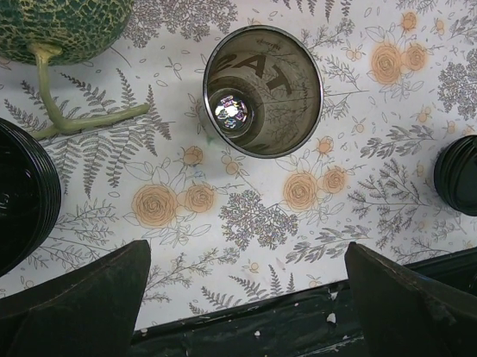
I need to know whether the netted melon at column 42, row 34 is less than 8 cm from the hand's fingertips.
No.
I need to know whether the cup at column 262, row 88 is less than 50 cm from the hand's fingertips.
Yes.
